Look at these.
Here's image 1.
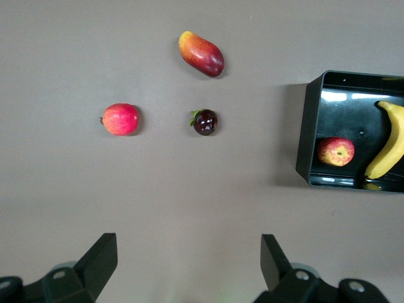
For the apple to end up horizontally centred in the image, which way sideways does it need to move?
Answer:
left
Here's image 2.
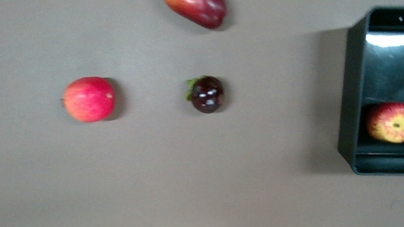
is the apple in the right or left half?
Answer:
right
